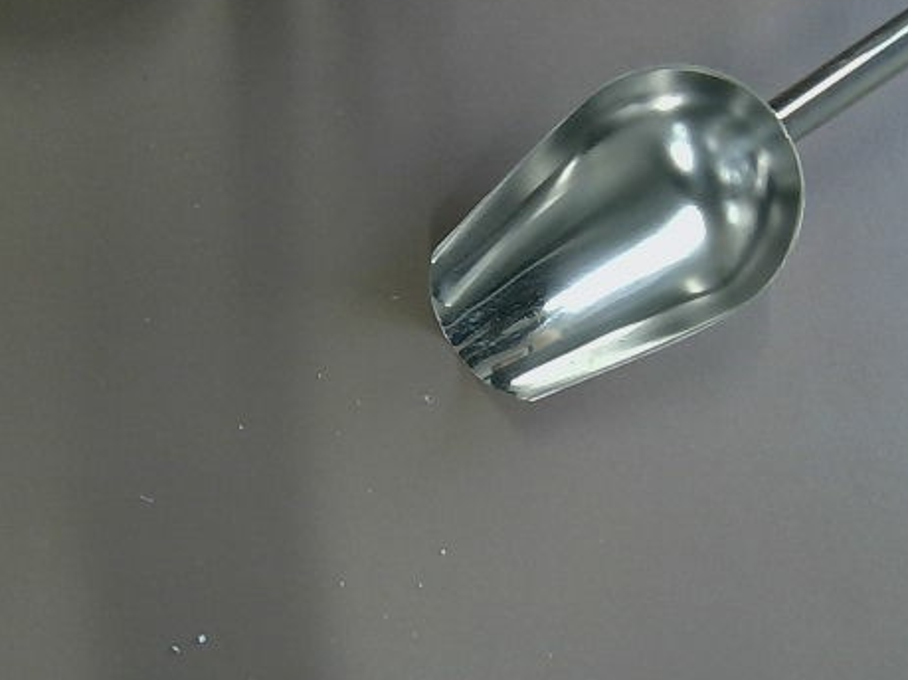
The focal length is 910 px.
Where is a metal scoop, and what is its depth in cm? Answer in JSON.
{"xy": [651, 214], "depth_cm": 35.2}
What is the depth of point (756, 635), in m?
0.382
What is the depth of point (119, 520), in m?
0.366
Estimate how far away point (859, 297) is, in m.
0.383
